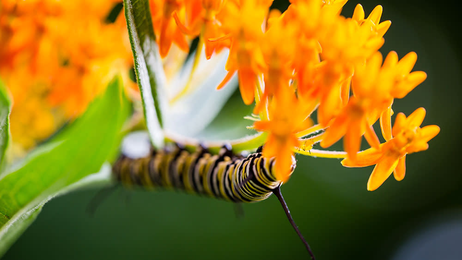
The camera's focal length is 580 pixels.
Operator: The spot at pixel (173, 160) or the orange flower near (372, 99): which one is farther away from the camera?
Robot: the spot at pixel (173, 160)
Operator: The flower petal near (364, 158): less than 6.4 in from camera?
Robot: yes
Operator: From the flower petal near (364, 158), how far is the orange flower near (372, 99)?
Robot: 0.4 in
